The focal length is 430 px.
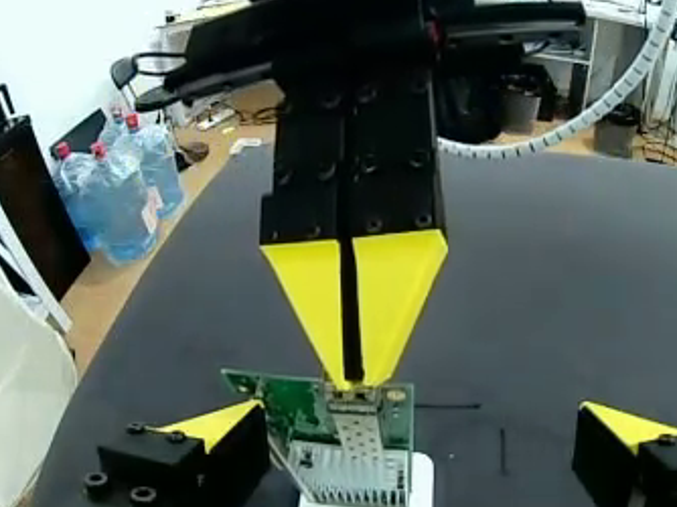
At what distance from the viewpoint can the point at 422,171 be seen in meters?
0.102

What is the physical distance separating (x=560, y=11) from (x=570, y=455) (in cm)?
25.8

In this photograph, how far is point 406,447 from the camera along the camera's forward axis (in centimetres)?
15.6

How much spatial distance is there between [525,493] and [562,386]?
89 millimetres

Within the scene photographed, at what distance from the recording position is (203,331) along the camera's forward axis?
352 mm

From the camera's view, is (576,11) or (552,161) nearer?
(576,11)

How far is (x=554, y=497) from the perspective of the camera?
20.9 centimetres

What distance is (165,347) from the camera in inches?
13.47

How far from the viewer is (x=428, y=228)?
0.319 ft

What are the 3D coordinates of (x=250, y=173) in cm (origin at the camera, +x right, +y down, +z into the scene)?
(-11.6, -10.2, 54.0)

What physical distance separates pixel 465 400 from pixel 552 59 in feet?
8.397

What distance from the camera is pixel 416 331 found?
1.072 ft

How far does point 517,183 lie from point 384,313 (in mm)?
422

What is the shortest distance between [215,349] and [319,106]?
10.49 inches

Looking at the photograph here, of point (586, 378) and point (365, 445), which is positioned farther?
point (586, 378)

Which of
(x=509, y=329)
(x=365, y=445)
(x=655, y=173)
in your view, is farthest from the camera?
(x=655, y=173)

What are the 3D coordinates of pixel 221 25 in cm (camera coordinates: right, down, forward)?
(-4.2, -7.5, 12.5)

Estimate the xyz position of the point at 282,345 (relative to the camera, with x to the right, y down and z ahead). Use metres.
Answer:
(-0.045, 0.072, 0.332)

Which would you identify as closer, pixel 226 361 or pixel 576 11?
pixel 576 11

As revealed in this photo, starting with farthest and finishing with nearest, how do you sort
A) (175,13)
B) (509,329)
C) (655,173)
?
(175,13) > (655,173) > (509,329)

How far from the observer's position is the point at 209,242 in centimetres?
44.4

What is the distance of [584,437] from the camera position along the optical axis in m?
0.088

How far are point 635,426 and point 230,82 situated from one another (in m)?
0.155
